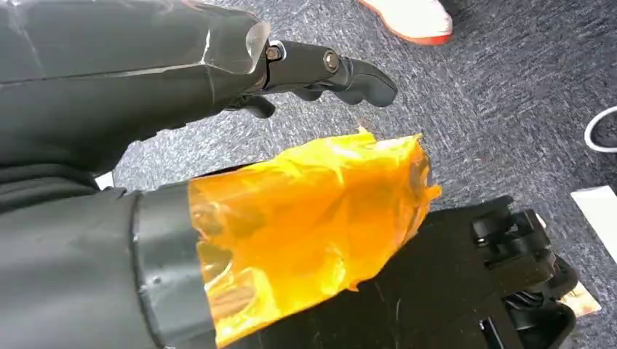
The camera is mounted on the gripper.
How far is the surface at column 409, row 99 beyond the surface at column 554, row 187 as seen from the camera?
A: 7.9 cm
B: 26.9 cm
C: 17.8 cm
D: 11.8 cm
D
What depth does the camera see the surface at column 486, row 274 at?
A: 14.2 cm
B: 1.7 cm
C: 7.0 cm
D: 3.5 cm
A
Depth of the surface at column 460, row 280 from the viewer?
A: 19.8 cm
B: 13.3 cm
C: 8.9 cm
B
how far away is the surface at column 486, row 274 from the surface at column 409, row 99
A: 28.1 cm
B: 74.0 cm
C: 45.6 cm
D: 17.3 cm
C
